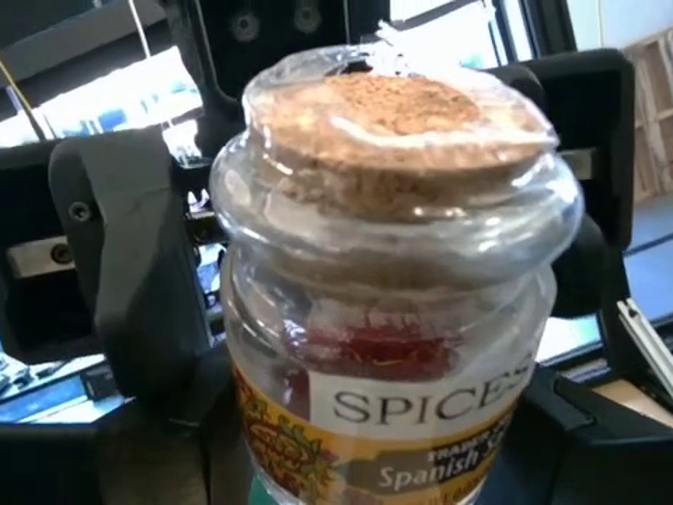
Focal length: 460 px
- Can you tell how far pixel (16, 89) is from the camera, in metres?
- About 2.703 metres
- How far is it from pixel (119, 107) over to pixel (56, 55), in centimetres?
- About 45.7 centimetres
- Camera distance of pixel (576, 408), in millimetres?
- About 65 millimetres
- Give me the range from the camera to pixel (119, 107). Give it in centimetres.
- About 286.8 centimetres
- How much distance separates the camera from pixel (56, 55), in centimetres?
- About 269.3 centimetres
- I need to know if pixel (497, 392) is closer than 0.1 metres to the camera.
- Yes
